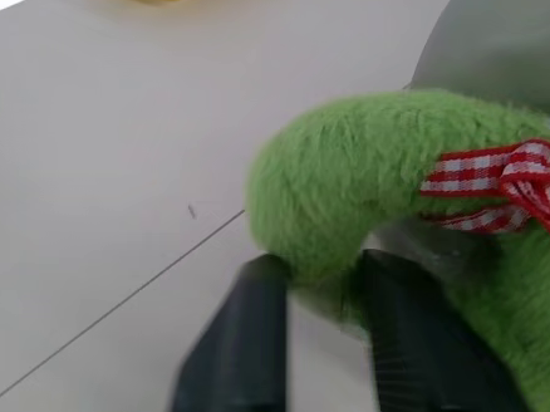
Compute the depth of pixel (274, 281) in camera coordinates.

Roughly 81 millimetres.

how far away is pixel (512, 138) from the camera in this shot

Roughly 74 millimetres.

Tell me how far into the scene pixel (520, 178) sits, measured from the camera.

Roughly 69 millimetres.

